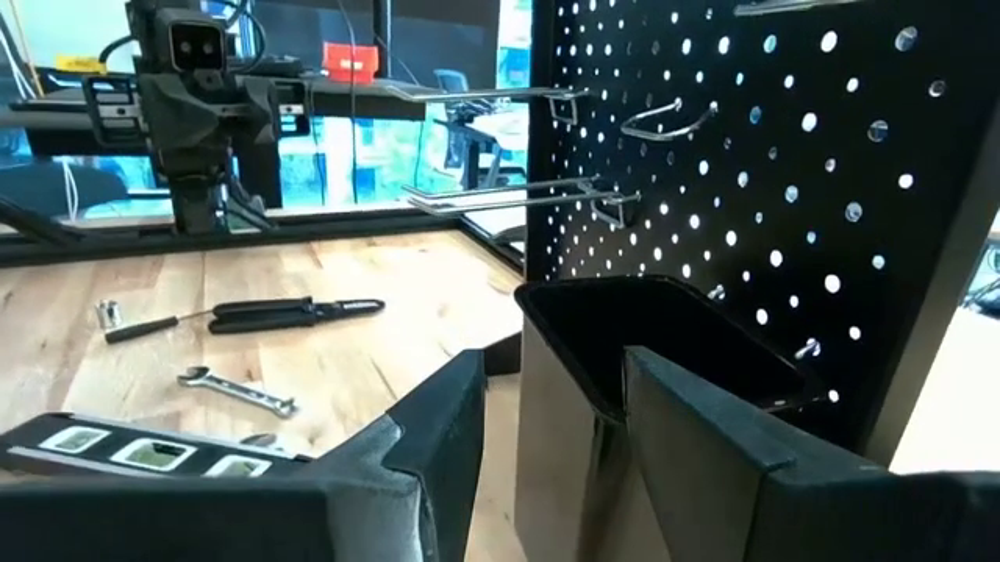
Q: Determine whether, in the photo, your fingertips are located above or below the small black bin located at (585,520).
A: In the photo, the fingertips are above the small black bin located at (585,520).
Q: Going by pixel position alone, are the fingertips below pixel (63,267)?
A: Yes.
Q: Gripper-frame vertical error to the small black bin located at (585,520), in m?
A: You'd move 0.082m down.
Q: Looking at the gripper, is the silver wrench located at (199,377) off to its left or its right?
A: Easy: left.
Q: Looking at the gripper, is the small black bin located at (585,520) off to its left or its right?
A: Easy: right.
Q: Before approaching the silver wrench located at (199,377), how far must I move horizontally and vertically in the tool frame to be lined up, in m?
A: It's 0.261m left and 0.157m down.
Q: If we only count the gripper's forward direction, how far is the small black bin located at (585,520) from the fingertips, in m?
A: The small black bin located at (585,520): 0.038m.
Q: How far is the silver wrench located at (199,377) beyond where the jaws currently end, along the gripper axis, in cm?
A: Still 25.5cm.
